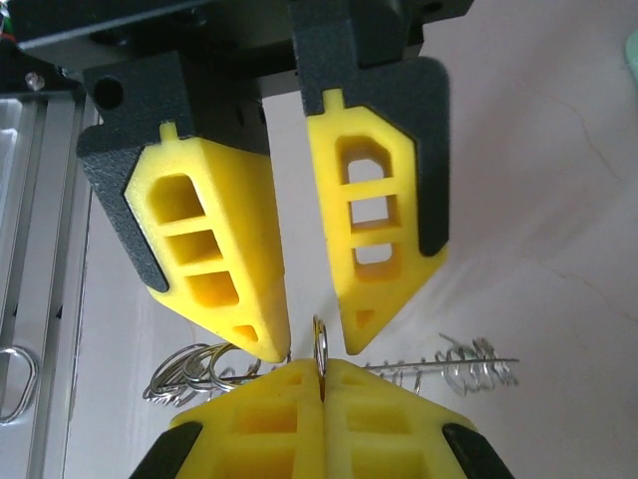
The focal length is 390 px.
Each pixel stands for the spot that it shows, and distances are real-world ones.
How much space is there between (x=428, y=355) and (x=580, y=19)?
14.43 inches

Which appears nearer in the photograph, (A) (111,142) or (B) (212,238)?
(A) (111,142)

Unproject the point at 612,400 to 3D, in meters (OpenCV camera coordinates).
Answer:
(0.200, 0.109, 0.262)

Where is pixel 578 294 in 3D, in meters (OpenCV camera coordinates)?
(0.193, 0.041, 0.286)

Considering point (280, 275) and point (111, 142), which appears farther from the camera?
point (280, 275)

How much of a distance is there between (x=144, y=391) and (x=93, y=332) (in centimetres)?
5.4

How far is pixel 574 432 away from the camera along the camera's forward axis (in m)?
0.26

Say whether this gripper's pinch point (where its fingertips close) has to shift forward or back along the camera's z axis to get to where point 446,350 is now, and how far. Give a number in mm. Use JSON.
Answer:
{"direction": "forward", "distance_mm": 175}

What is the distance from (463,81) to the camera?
1.145 feet

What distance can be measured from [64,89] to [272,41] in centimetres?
31.4

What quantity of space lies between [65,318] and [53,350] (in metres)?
0.02

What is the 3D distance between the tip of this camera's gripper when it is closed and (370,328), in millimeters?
17

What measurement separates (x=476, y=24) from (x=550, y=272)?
0.25 metres

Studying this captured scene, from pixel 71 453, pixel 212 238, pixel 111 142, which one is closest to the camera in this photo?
pixel 111 142

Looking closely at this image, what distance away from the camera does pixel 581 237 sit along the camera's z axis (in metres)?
0.30

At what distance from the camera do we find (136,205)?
8.4 centimetres

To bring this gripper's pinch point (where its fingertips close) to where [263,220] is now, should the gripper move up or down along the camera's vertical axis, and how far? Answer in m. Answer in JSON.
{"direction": "up", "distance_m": 0.039}

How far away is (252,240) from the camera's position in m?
0.10

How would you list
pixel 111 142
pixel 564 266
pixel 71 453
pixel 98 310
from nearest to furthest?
pixel 111 142
pixel 71 453
pixel 98 310
pixel 564 266

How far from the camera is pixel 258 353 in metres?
0.10

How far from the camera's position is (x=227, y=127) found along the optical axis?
0.315 ft

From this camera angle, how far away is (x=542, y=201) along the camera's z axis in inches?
12.26

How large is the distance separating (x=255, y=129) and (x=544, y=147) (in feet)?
0.98

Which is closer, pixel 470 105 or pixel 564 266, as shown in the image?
pixel 564 266

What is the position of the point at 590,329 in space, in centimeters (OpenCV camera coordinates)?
(19.6, 6.5, 27.8)

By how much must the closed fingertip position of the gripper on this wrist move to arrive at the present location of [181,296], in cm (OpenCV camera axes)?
(-3.4, -2.0, 0.0)

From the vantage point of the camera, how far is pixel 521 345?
0.893 feet
